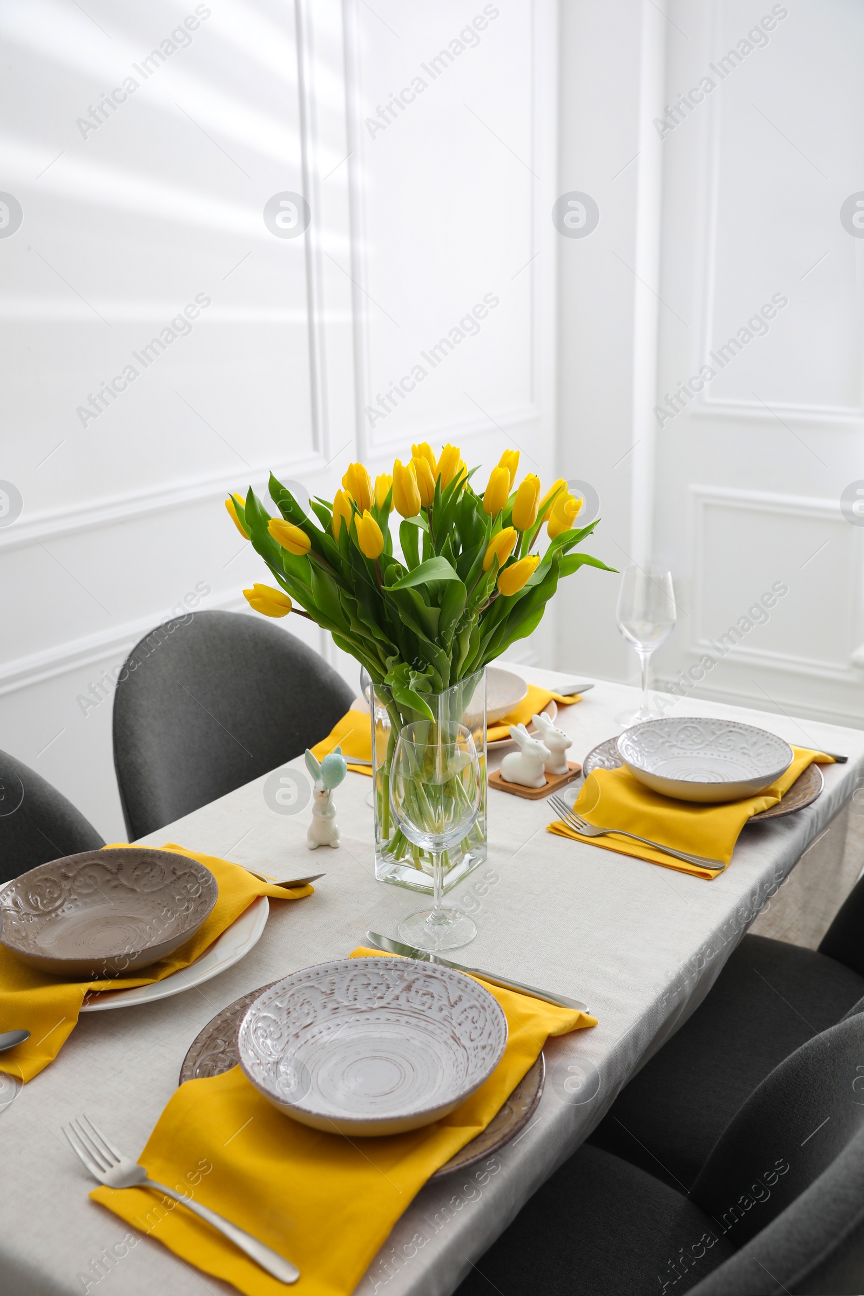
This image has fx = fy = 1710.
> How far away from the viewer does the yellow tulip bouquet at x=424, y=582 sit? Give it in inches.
60.5 inches.
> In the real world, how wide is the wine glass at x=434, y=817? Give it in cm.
7.3 centimetres.
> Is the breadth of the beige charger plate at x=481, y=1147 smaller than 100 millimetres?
No.
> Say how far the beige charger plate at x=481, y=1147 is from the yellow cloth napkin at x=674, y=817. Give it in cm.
55.2 centimetres.
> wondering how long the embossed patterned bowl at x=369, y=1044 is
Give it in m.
0.218 metres.
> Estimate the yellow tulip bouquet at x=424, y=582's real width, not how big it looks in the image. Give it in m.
0.383 metres.
